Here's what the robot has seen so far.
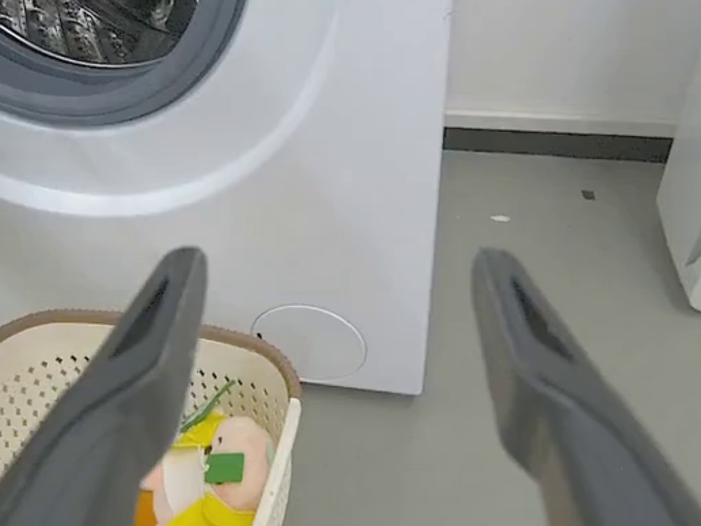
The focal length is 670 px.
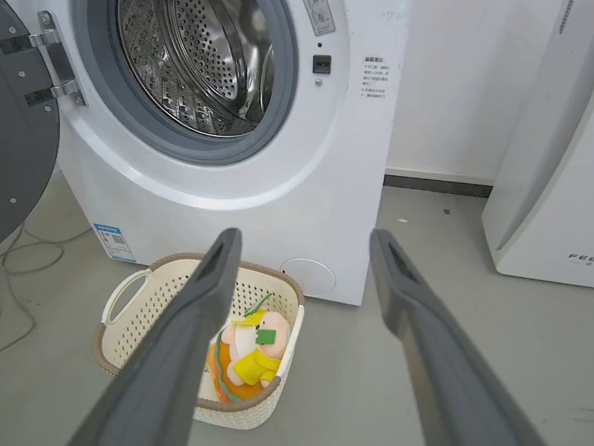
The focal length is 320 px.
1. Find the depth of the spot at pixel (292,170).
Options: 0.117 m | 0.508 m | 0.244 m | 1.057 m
0.508 m
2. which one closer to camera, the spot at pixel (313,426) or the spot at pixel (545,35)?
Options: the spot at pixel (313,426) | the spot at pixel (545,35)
the spot at pixel (313,426)
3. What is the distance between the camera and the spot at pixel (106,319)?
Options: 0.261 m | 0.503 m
0.503 m
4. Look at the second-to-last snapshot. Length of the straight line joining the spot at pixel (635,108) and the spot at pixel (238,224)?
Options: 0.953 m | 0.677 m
0.677 m
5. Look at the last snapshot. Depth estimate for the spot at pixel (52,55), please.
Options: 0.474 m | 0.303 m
0.474 m
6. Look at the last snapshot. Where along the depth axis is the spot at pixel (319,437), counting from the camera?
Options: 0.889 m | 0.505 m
0.505 m
